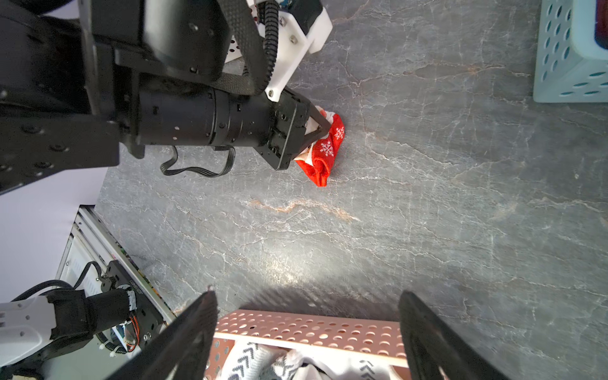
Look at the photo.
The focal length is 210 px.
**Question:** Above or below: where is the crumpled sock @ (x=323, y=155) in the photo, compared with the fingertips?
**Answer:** above

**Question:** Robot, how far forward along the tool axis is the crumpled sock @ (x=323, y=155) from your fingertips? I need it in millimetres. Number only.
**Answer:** 172

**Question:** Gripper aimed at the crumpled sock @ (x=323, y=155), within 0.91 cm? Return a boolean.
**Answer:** false

